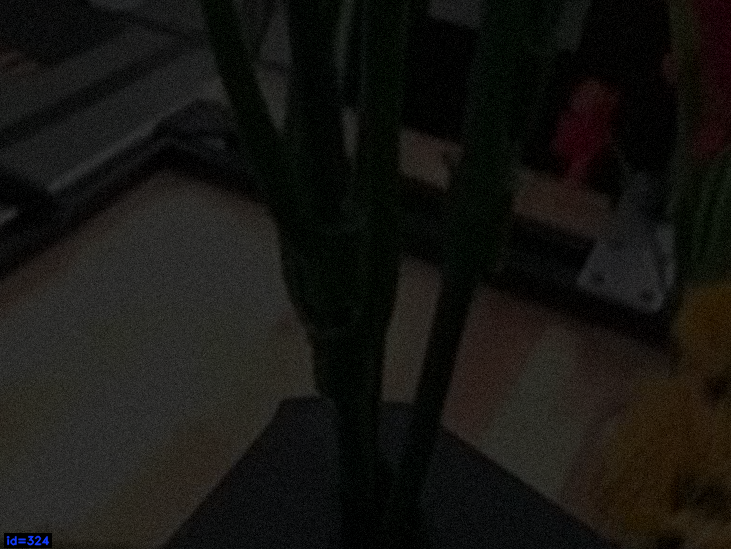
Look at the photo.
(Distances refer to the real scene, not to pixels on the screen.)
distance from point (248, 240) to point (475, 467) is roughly 67 cm
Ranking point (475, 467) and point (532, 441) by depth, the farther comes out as point (532, 441).
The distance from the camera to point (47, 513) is 52 cm.
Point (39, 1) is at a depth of 327 cm.
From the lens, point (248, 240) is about 75 cm away.
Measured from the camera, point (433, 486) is 9 cm away.
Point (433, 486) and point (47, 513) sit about 47 cm from each other.
